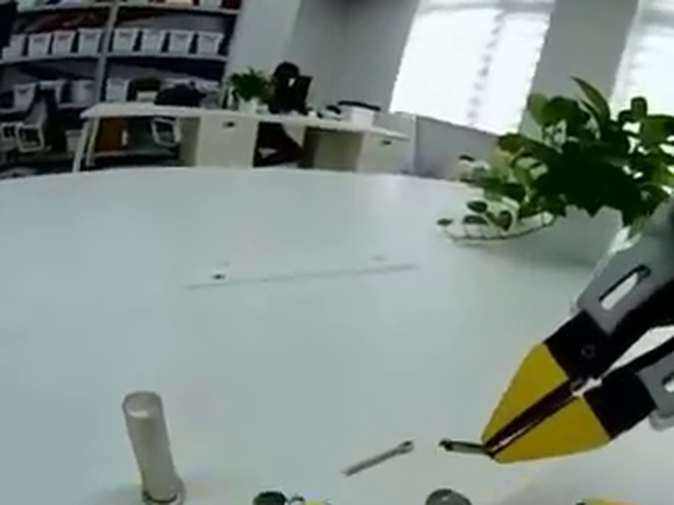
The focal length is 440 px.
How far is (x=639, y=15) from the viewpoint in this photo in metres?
2.038

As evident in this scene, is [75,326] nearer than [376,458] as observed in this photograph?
No

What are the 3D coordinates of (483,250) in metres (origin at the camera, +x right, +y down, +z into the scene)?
(0.244, -0.006, 0.705)

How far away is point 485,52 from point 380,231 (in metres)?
3.421

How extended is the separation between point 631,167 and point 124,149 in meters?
4.716

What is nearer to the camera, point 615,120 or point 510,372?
point 510,372

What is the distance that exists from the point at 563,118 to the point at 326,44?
5.575 m

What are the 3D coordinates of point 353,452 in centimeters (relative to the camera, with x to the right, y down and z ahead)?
(0.6, 12.1, 24.7)

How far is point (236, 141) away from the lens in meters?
2.924

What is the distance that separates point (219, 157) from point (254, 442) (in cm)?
289.0

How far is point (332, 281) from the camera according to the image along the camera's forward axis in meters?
0.489

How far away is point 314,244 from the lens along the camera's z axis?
0.595 metres

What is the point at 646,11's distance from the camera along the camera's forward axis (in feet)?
6.612

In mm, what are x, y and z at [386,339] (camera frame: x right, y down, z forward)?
(44, 77, 384)

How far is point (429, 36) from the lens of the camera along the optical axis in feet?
13.518

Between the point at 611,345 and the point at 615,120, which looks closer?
the point at 611,345

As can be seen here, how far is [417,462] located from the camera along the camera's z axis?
0.244 m

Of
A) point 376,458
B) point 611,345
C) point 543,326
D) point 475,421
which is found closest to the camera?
point 611,345

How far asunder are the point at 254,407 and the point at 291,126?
4294mm

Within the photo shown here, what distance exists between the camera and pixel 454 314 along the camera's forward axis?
452 mm

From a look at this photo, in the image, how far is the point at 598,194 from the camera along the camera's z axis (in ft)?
2.191

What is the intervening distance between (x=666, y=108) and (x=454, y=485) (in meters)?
2.720

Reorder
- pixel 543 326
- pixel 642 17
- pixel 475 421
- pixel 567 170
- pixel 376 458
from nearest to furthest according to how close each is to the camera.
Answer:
1. pixel 376 458
2. pixel 475 421
3. pixel 543 326
4. pixel 567 170
5. pixel 642 17
